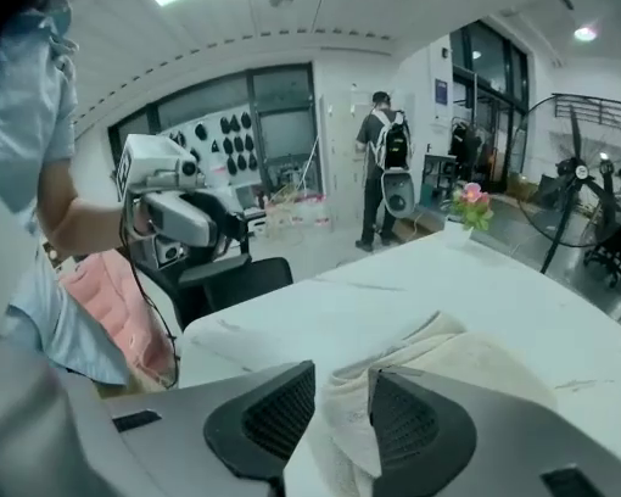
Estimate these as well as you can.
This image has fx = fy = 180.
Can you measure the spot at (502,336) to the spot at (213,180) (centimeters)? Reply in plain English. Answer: Looks like 293.5 centimeters.
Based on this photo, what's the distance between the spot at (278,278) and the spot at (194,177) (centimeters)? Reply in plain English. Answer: I'd say 75.4 centimeters.
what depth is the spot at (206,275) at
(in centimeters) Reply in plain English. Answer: 51.2 centimeters.
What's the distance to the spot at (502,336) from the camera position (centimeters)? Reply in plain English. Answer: That's 15.2 centimeters.
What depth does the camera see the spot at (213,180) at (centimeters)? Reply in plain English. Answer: Looks like 239.4 centimeters.
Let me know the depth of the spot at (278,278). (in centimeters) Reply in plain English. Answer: Approximately 93.1 centimeters.
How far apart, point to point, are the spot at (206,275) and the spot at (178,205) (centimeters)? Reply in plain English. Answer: It comes to 41.3 centimeters.
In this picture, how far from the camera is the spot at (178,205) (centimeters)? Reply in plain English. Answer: I'd say 15.9 centimeters.
